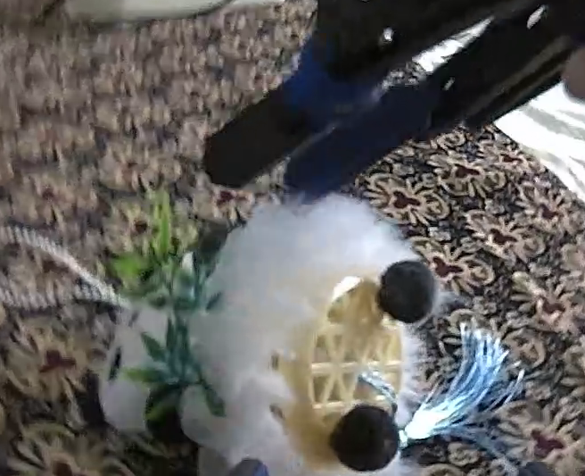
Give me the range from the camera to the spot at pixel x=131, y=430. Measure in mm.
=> It's about 221 millimetres away.
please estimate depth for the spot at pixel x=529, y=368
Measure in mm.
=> About 270 millimetres.
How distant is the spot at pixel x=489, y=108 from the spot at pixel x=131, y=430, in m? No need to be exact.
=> About 0.16 metres apart.
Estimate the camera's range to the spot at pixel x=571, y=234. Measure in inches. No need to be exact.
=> It's 14 inches away.
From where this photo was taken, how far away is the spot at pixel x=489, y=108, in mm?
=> 194 millimetres or so.
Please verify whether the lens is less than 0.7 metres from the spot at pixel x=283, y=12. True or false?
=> true
